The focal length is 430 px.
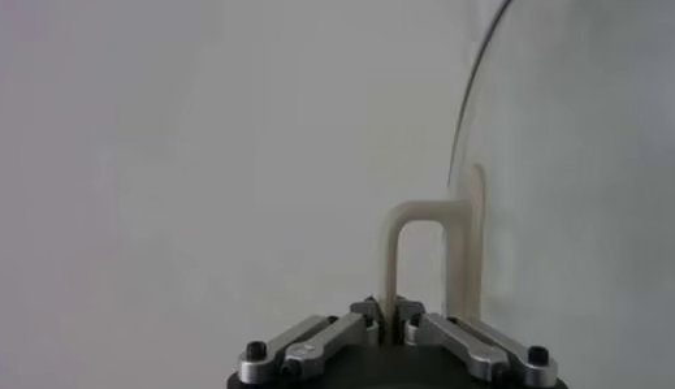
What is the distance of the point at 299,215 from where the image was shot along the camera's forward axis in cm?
43.0

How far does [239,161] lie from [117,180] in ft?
0.437

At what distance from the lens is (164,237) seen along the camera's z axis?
0.455 meters

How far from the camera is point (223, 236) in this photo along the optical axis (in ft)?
1.459

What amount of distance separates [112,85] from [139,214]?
0.135 m

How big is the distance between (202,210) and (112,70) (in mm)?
170

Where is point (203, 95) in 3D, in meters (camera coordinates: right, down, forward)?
(-0.134, -0.099, 0.441)

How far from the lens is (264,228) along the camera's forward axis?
1.434ft

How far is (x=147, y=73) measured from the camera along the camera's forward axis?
450 mm

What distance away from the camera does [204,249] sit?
0.448 metres

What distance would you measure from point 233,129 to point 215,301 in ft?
0.580

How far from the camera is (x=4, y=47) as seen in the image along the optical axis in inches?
18.65

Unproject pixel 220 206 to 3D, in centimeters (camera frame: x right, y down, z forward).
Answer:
(-11.8, 1.2, 44.4)

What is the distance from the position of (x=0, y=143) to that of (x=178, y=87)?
0.208m

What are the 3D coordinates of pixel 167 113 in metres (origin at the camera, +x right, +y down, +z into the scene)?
(-0.172, -0.082, 0.448)

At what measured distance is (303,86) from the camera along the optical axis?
423 millimetres

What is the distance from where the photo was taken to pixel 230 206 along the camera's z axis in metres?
0.442

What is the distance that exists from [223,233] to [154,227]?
7.5cm
